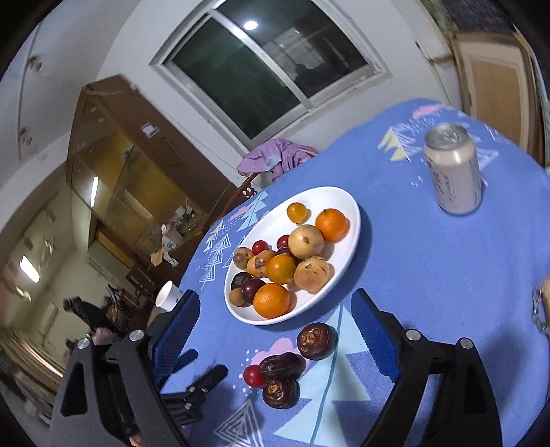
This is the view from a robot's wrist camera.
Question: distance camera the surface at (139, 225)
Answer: About 1.617 m from the camera.

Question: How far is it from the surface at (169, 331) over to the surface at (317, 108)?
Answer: roughly 1.438 m

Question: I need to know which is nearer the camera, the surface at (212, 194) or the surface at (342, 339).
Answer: That would be the surface at (342, 339).

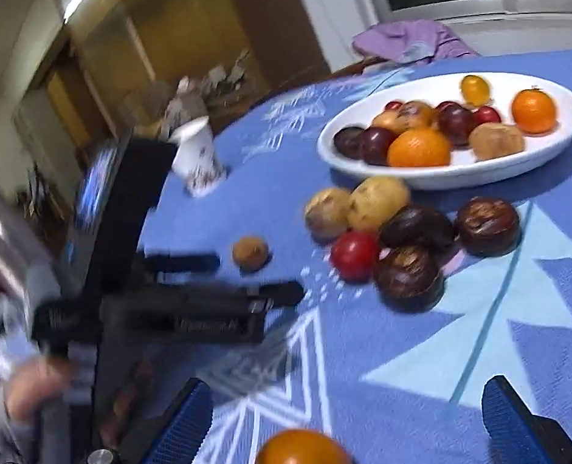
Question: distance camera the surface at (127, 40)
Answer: About 1.563 m from the camera.

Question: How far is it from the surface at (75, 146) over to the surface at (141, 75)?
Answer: roughly 2.960 m

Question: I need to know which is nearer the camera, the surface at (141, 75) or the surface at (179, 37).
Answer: That would be the surface at (179, 37).

